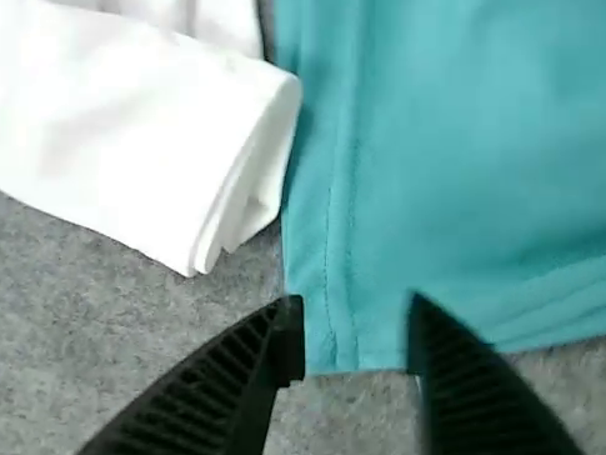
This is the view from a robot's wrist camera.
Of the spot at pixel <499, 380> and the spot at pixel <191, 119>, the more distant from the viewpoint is the spot at pixel <191, 119>.
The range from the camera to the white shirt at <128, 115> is 14.6 cm.
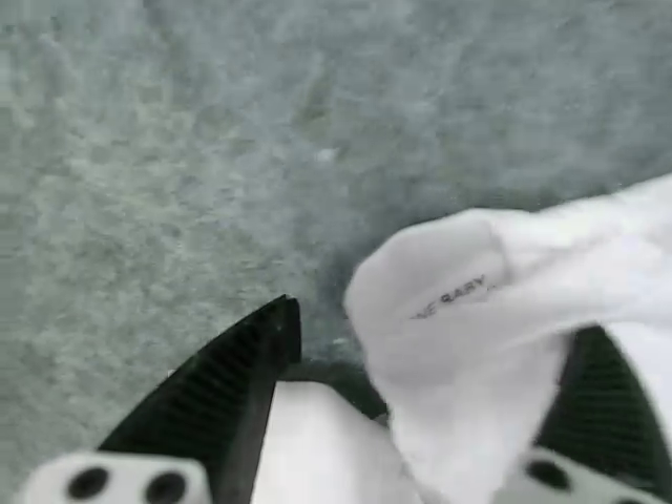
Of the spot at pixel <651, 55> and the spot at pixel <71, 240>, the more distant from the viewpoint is the spot at pixel <71, 240>.
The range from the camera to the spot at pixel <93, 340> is 15.0 cm.
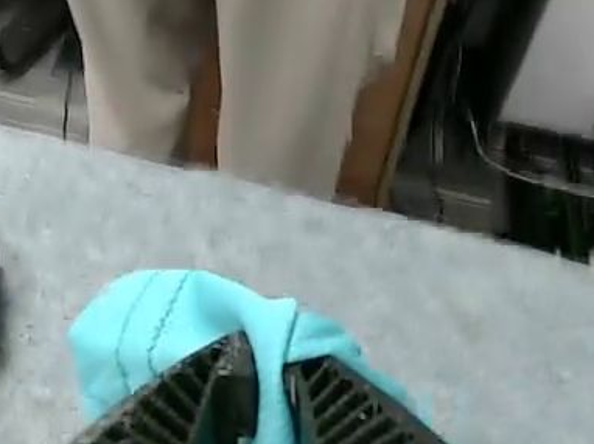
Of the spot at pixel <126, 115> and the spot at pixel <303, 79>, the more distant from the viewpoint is the spot at pixel <126, 115>.
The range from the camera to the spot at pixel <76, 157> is 42.6 cm.
